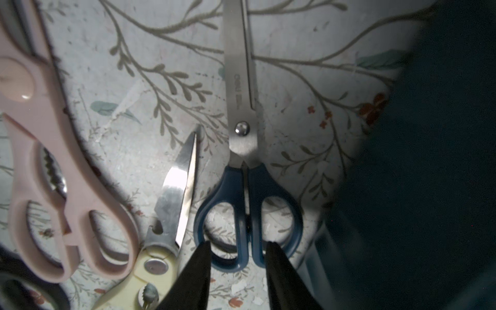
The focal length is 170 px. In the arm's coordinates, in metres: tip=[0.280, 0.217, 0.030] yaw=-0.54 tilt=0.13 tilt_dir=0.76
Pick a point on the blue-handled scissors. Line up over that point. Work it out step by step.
Blue-handled scissors: pixel (262, 186)
Where the gripper would land: (240, 233)
Error right in the picture ≈ 0.012 m
Error up in the picture ≈ 0.028 m
Picture right, in the arm's axes = (cos(yaw), sin(yaw)) = (cos(-0.54), sin(-0.54)) = (0.858, -0.514)
Picture up, in the arm's axes = (-sin(yaw), cos(yaw)) = (0.514, 0.858)
Move = error right * picture right + error up * picture up = 0.012 * (0.858, -0.514) + 0.028 * (0.514, 0.858) = (0.025, 0.018) m
Target = tip + move = (0.280, 0.217) + (0.025, 0.018) = (0.305, 0.235) m
Length of the move = sqrt(0.025^2 + 0.018^2) = 0.031 m
Lined up to begin with (within 0.02 m)? 0.031 >= 0.02, so no
